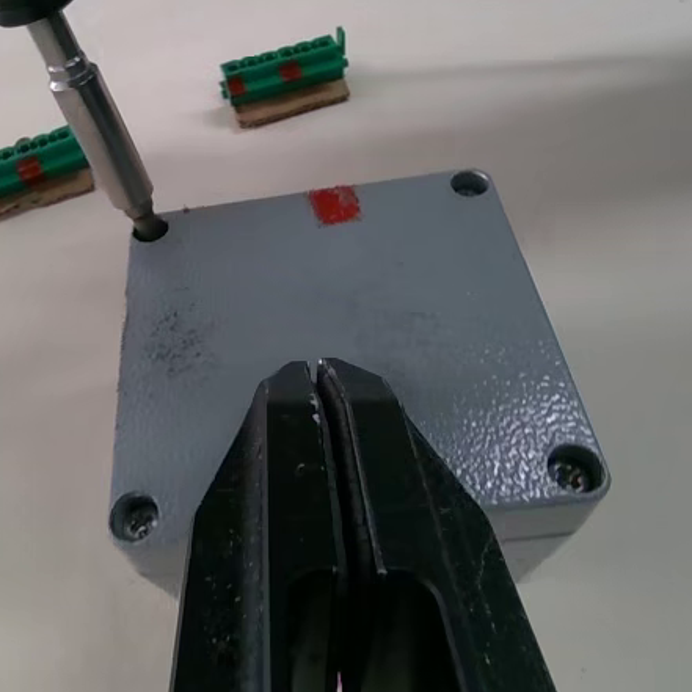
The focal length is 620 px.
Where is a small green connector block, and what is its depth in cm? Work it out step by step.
Pixel: (311, 61)
Edge pixels: (222, 89), (344, 51)
Apparent size = sqrt((344 - 222)^2 + (89 - 51)^2) = 128 px
Physical size: about 4.9 cm
Distance from the camera = focal length * physical size / apparent size = 620 * 4.9 / 128 = 23.7 cm
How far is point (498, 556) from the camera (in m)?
0.062
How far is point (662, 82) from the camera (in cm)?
22.1
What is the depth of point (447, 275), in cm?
11.3
